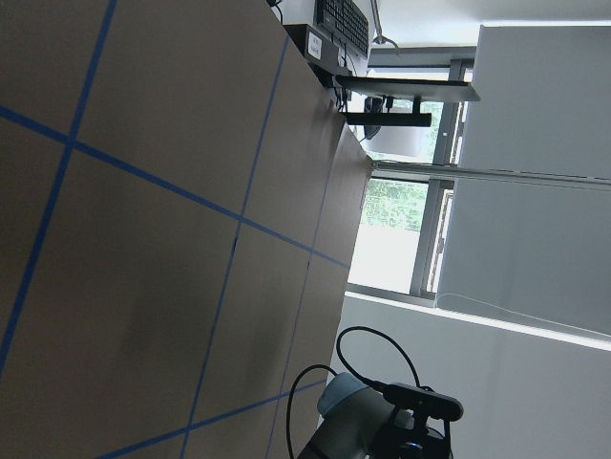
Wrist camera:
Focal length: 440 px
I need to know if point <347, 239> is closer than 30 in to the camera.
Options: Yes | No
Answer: No
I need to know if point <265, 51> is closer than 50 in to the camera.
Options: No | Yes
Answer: Yes
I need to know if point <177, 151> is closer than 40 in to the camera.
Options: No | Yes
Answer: Yes
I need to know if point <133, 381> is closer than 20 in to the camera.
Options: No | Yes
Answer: No
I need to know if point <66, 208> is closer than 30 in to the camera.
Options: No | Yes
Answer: Yes
